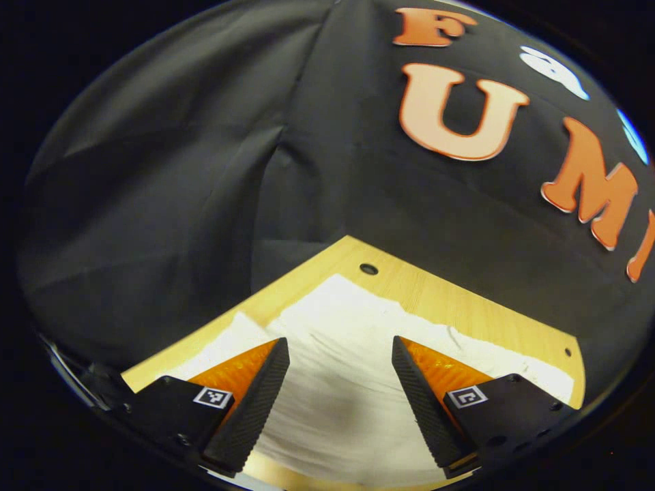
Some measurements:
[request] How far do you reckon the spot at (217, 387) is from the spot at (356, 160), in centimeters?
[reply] From the spot at (217, 387) to the spot at (356, 160) it is 67.5 centimeters.
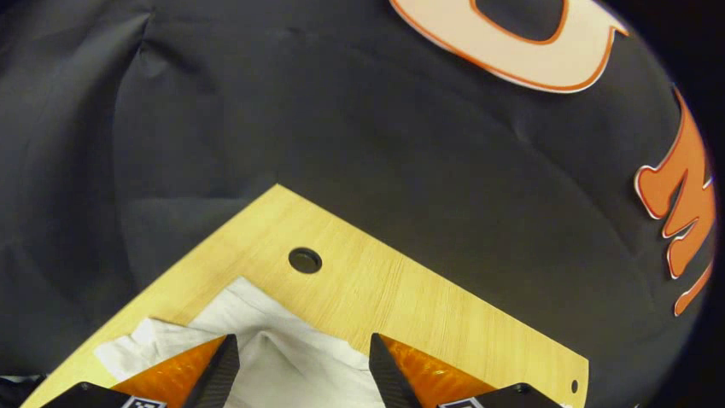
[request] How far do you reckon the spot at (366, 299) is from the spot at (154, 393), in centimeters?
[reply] From the spot at (366, 299) to the spot at (154, 393) it is 41.2 centimeters.
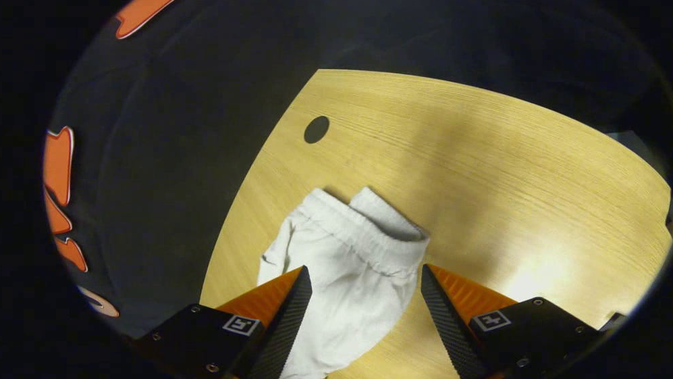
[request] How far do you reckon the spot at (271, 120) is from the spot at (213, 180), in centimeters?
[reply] From the spot at (271, 120) to the spot at (213, 180) it is 23.6 centimeters.
